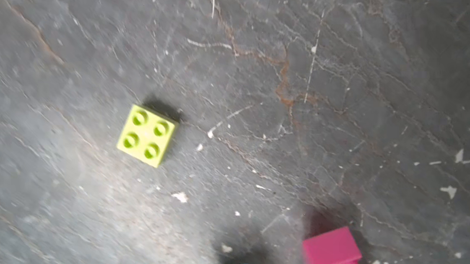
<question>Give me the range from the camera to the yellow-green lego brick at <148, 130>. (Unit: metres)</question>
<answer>0.194 m.</answer>
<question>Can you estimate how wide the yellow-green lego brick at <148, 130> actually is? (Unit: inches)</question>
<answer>1.3 in.</answer>
